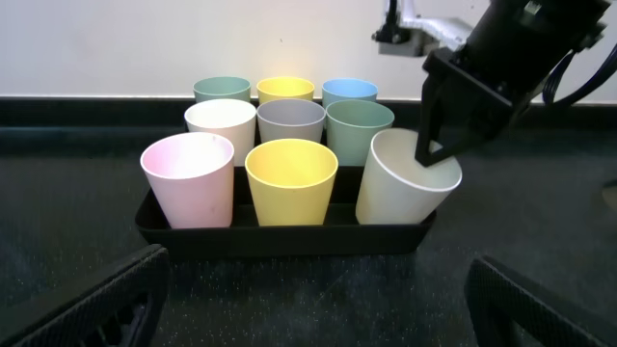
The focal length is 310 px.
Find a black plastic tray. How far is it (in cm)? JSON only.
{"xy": [337, 237], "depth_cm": 27.1}
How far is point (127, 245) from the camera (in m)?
0.292
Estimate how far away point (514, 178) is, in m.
0.410
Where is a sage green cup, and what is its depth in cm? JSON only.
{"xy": [359, 117], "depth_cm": 37.8}
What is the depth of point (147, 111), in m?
0.465
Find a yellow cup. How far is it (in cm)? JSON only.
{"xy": [292, 164], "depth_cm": 28.9}
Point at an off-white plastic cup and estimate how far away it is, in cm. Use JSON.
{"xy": [406, 188], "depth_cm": 24.1}
